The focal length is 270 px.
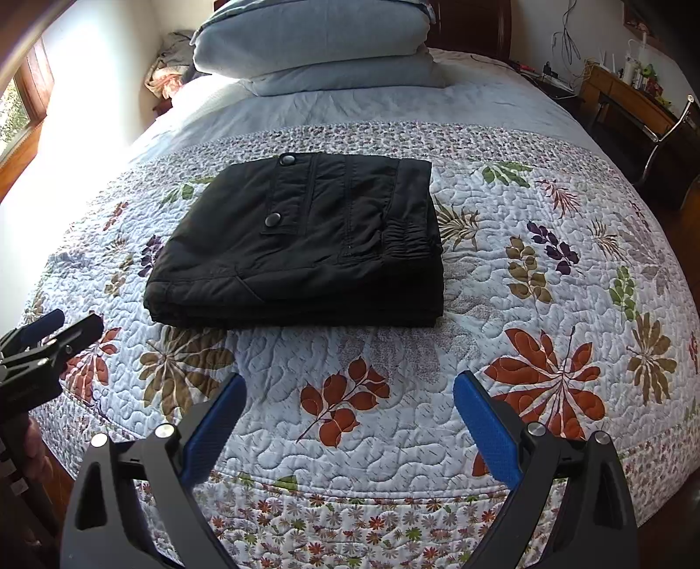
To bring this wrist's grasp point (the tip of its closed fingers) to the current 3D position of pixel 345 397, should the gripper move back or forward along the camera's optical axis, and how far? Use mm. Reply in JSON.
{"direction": "forward", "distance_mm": 96}

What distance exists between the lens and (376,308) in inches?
8.94

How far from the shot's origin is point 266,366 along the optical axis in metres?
0.25

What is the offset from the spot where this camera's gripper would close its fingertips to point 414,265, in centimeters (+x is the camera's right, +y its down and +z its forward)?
(4.9, -6.2, 7.6)

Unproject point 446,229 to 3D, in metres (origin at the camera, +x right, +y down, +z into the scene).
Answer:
(0.120, -0.086, 0.313)

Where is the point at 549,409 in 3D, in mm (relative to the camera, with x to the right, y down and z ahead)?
(190, 106, 189)

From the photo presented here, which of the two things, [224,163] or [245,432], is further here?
[224,163]

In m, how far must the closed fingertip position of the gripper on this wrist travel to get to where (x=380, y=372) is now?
0.11

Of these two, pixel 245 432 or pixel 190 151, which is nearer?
pixel 245 432

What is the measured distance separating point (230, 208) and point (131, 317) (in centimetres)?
22.3

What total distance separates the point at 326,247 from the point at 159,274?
6.95 inches

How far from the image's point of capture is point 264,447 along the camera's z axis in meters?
0.21

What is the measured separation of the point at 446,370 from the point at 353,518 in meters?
0.16

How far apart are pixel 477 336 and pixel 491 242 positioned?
12.8cm

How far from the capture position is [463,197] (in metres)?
0.34

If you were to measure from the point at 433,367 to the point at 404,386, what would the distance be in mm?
31

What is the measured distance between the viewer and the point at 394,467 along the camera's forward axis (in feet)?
0.62

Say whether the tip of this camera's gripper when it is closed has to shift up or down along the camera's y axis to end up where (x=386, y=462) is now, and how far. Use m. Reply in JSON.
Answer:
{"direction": "down", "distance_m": 0.100}

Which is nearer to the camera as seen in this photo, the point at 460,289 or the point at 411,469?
the point at 411,469

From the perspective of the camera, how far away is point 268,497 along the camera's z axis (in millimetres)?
183

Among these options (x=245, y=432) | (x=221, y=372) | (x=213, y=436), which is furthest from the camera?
(x=221, y=372)

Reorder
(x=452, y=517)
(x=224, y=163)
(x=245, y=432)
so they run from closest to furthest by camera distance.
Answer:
(x=452, y=517) < (x=245, y=432) < (x=224, y=163)

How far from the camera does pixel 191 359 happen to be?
0.26 m

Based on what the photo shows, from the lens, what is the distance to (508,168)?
37.0 centimetres

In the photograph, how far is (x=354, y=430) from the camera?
0.21 meters

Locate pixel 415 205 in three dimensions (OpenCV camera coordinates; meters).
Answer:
(0.060, -0.086, 0.234)

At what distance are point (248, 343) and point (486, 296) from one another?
0.25 meters
